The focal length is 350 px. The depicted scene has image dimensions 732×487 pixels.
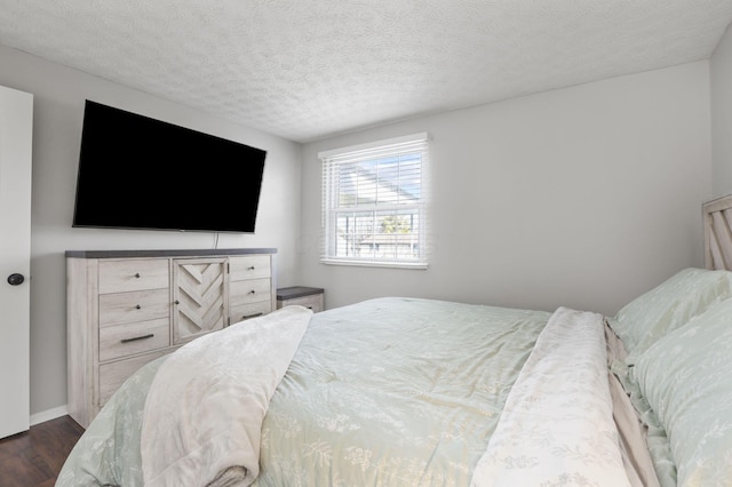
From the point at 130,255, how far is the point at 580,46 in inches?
123

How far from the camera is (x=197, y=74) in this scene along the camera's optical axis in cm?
247

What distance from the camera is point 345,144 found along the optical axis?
12.4ft

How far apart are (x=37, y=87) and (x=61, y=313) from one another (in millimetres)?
1504

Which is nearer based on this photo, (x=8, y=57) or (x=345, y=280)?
(x=8, y=57)

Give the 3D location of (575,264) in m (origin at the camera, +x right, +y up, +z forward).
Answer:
(1.57, -0.16, 2.59)

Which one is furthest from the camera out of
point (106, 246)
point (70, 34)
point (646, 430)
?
point (106, 246)

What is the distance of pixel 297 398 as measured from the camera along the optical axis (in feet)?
3.37

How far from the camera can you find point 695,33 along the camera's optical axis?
77.7 inches

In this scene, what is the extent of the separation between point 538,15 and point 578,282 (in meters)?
1.80

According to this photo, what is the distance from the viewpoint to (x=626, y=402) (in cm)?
98

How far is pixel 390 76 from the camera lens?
2.47m

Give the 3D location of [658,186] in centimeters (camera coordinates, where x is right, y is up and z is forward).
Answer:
(196, 38, 233)

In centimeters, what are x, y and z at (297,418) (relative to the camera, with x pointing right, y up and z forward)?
(-19, -48, 95)

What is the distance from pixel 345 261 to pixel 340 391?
275 cm

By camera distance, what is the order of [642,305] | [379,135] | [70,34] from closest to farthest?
[642,305], [70,34], [379,135]

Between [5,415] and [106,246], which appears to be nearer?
[5,415]

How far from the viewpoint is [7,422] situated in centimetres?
204

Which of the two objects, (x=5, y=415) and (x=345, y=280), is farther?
(x=345, y=280)

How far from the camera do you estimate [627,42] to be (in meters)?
2.06

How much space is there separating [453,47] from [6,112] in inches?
106

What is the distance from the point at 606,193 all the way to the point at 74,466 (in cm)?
324

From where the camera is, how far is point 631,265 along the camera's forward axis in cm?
241
